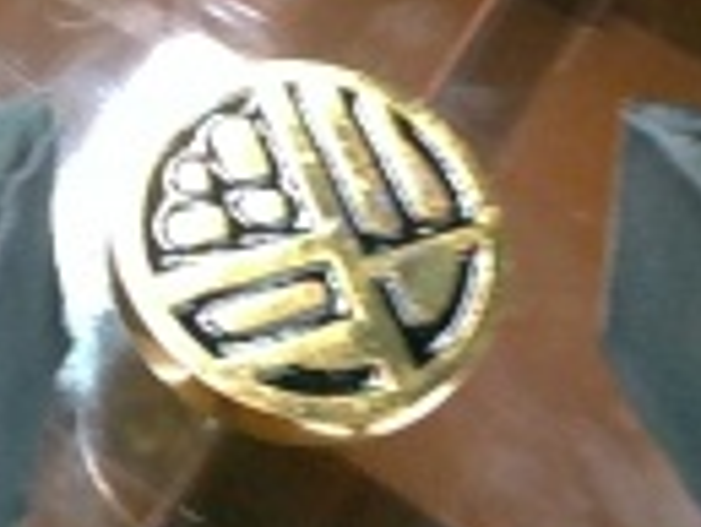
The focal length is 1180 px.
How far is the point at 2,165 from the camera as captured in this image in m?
0.09

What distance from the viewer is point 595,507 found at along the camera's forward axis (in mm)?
190

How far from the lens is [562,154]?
0.22 metres

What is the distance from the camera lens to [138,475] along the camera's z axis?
17.3 centimetres

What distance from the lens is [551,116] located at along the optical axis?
8.59 inches

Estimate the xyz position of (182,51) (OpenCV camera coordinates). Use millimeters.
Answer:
(-30, -38, 207)

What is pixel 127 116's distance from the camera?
0.20 m

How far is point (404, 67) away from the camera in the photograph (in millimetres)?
217

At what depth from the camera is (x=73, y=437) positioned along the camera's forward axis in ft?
0.57

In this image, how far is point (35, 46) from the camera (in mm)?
201

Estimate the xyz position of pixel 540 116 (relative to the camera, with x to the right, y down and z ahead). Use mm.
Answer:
(34, -27, 218)

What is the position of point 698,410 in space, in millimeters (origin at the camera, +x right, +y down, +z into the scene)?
(26, 11, 94)
